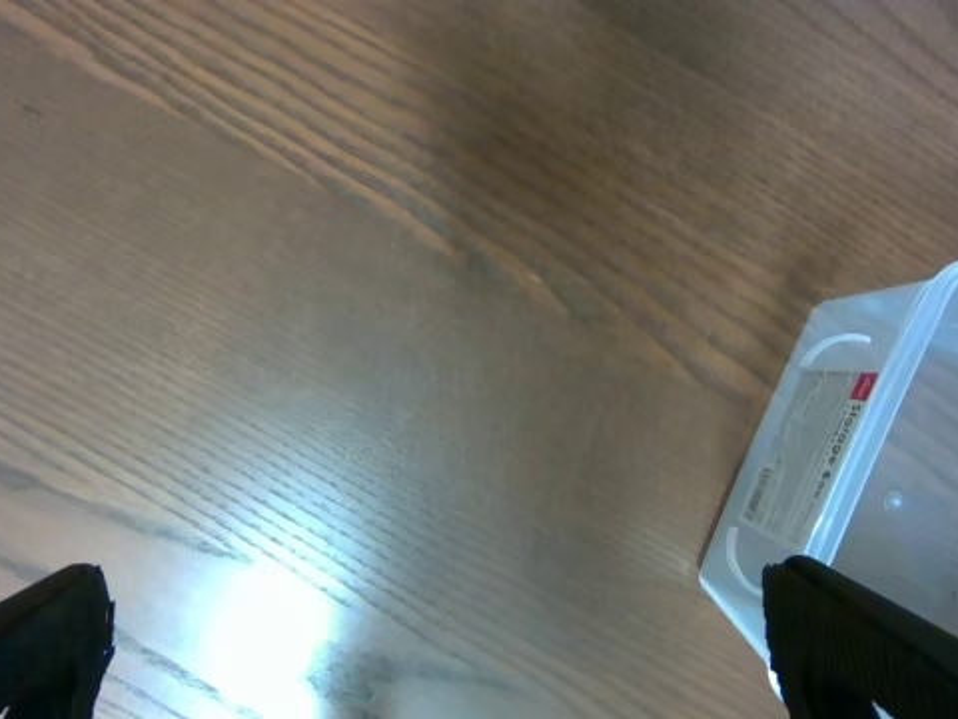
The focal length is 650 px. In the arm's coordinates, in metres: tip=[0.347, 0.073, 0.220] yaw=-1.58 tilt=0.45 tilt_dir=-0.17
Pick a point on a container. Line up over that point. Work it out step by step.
Container: at (915, 480)
Going straight down, the gripper lands at: (421, 422)
Gap right in the image ~ 0.263 m
Gap up in the image ~ -0.030 m
Image right, in the arm's axes = (cos(yaw), sin(yaw)) = (cos(-1.58), sin(-1.58)) = (-0.009, -1.000)
Image up, in the arm's axes = (-sin(yaw), cos(yaw)) = (1.000, -0.009)
Move = gap right * image right + gap up * image up = 0.263 * (-0.009, -1.000) + (-0.030) * (1.000, -0.009) = (-0.032, -0.263) m
New position = tip + move = (0.347, 0.073) + (-0.032, -0.263) = (0.315, -0.190) m
Distance to move = sqrt((-0.032)**2 + (-0.263)**2) = 0.265 m
Already lined up (within 0.02 m)? 0.265 >= 0.02, so no
